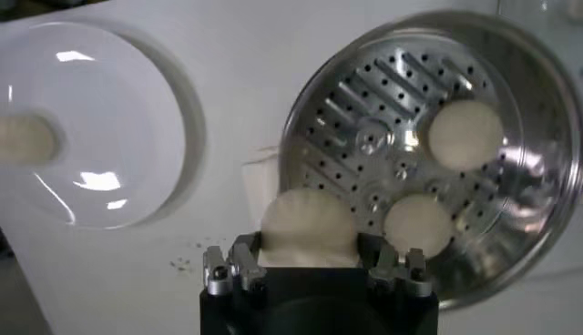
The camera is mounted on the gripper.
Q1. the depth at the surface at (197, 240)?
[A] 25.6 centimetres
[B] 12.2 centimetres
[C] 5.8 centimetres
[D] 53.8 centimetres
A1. [D]

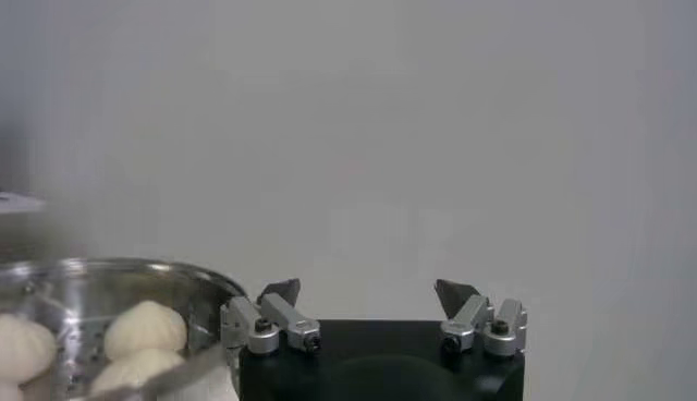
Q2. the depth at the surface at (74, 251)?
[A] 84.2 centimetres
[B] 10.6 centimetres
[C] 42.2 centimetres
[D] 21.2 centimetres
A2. [A]

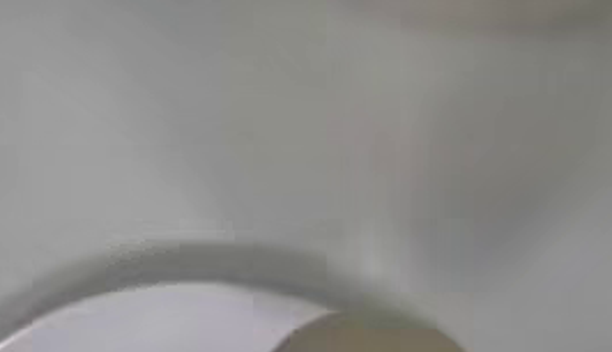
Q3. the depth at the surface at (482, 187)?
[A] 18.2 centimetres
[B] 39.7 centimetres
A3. [B]

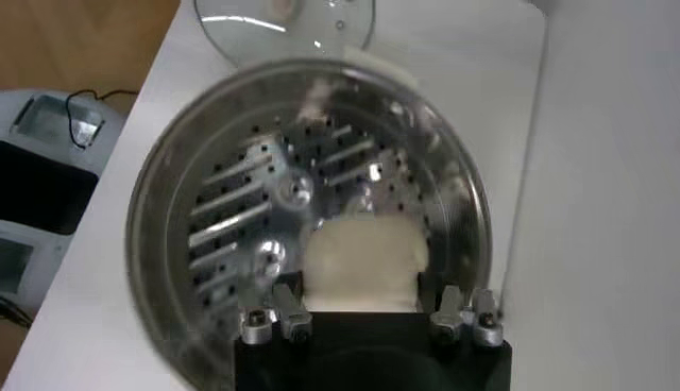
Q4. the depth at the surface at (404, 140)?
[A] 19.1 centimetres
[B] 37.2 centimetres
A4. [B]

